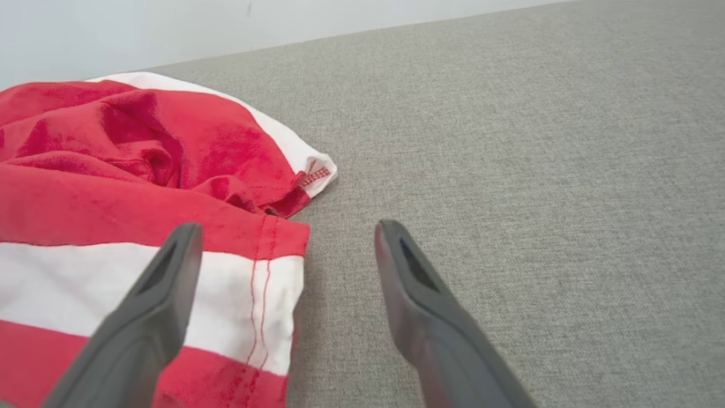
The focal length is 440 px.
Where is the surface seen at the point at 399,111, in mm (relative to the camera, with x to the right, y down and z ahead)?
(23, -58, 279)

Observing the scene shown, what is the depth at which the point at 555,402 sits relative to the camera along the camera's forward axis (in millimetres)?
150

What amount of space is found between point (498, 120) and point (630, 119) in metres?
0.067

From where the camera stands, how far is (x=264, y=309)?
0.135 m

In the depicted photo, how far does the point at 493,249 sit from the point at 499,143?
0.076 metres

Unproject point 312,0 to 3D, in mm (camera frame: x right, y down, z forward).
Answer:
(-67, -275, 588)

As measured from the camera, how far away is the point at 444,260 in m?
0.192

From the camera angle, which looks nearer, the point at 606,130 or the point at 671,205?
the point at 671,205

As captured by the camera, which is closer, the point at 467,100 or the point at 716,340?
the point at 716,340

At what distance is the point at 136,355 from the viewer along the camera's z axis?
68mm

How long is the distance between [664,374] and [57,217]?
0.237m

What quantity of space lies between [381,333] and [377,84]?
0.198 meters

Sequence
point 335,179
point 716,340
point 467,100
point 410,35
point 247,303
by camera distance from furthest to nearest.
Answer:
point 410,35, point 467,100, point 335,179, point 716,340, point 247,303

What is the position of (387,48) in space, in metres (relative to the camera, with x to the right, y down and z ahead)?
(0.021, -0.132, 0.375)

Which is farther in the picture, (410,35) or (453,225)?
(410,35)

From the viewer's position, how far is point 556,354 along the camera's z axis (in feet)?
0.526

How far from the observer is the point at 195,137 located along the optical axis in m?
0.213

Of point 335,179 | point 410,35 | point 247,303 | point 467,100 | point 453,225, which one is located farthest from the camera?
point 410,35

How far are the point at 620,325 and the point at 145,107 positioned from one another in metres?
0.244

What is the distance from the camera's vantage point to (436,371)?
0.077 metres

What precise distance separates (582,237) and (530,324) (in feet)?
0.167

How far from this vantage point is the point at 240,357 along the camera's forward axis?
5.08 inches

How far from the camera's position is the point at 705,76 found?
286mm
